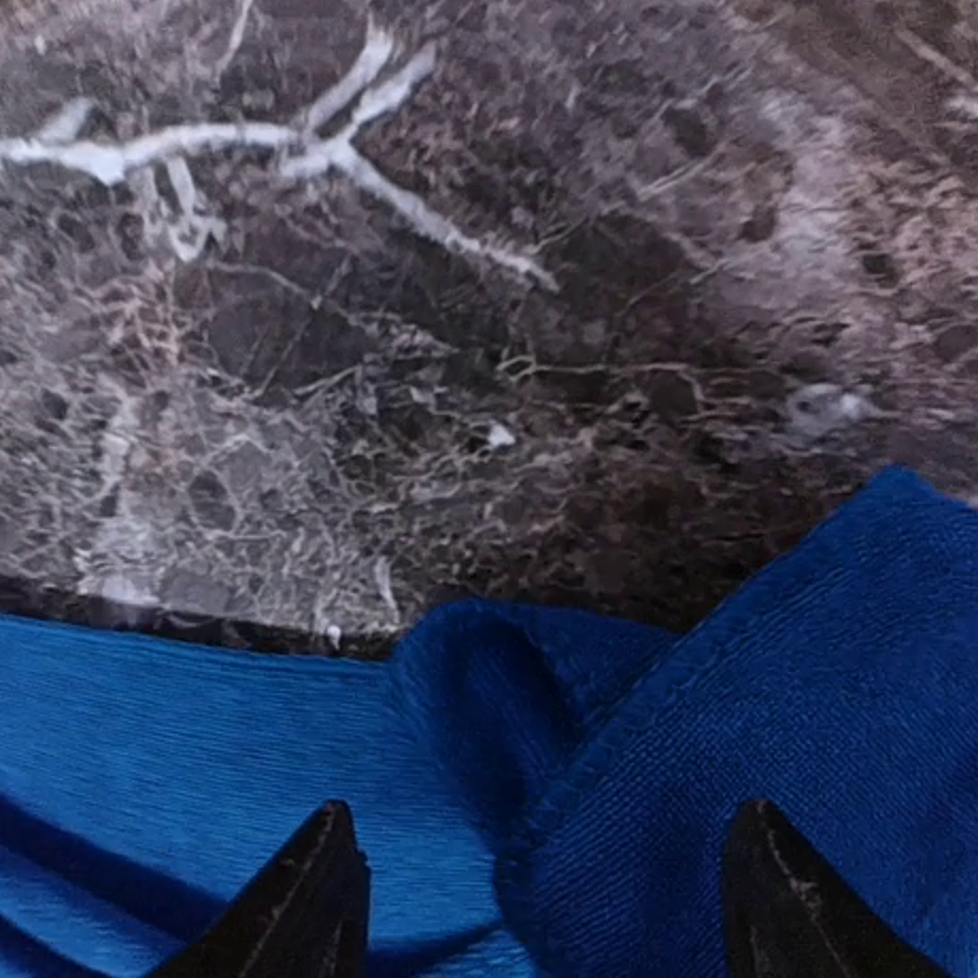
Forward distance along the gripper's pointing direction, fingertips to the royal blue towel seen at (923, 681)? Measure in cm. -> 1.8
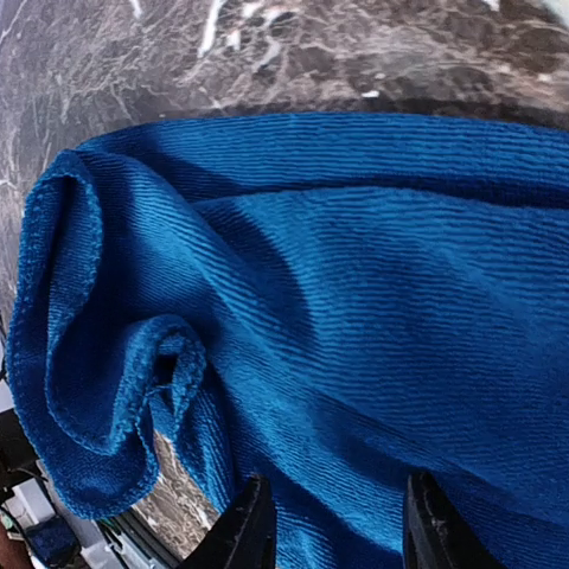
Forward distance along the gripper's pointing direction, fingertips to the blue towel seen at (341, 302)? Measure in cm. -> 1.1
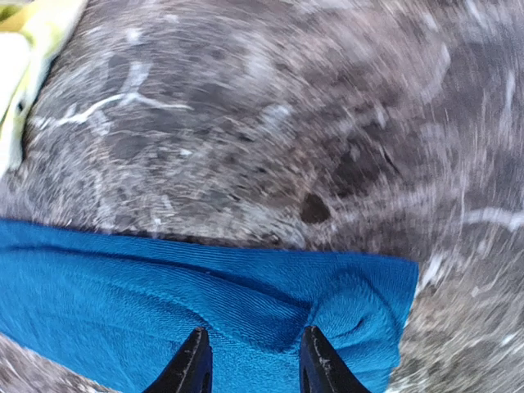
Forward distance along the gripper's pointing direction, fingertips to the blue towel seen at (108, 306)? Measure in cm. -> 4.7
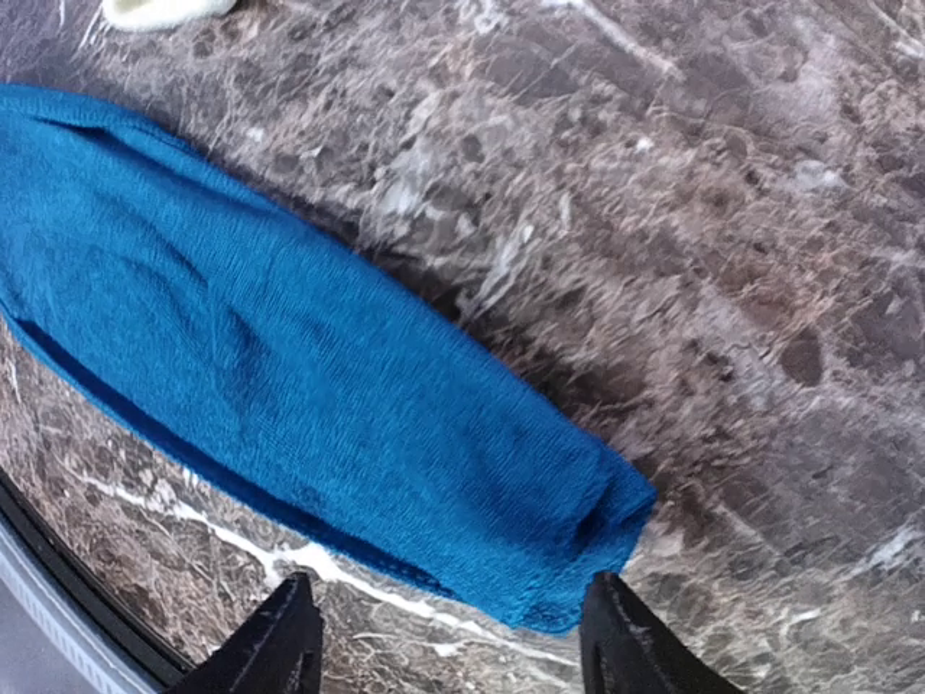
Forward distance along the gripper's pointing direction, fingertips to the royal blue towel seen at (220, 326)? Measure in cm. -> 8.1
